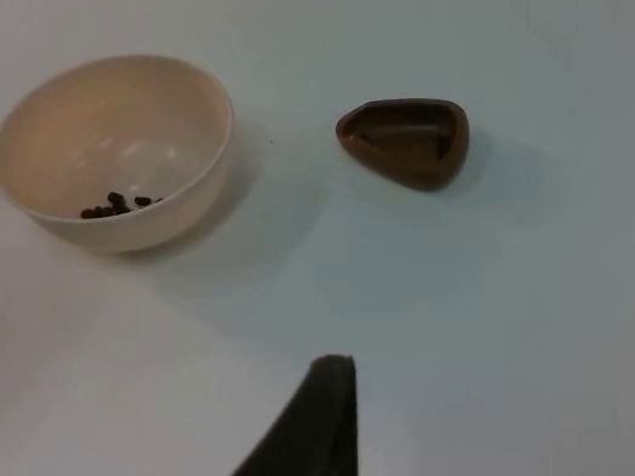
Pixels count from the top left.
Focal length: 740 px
the cup width estimate - 3 inches.
lens-to-bowl distance - 20 inches.
distance camera to the cup - 21 inches.
